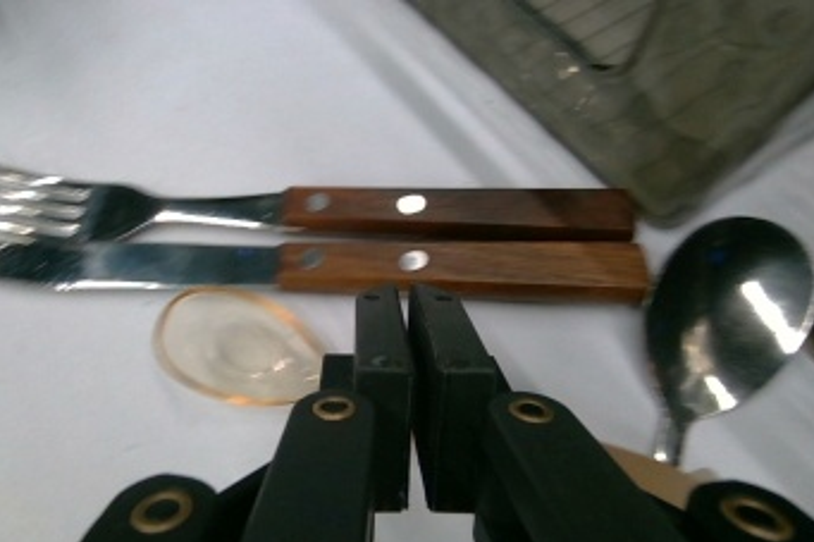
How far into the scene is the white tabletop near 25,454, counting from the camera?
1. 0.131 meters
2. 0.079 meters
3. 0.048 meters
1
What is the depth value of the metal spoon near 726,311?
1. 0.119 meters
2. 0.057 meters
1
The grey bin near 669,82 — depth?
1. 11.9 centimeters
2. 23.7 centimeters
1
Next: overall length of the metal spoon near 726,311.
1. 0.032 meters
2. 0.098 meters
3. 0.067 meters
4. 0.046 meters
4
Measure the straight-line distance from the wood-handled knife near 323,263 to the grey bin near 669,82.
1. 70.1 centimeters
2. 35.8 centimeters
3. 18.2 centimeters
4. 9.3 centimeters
4
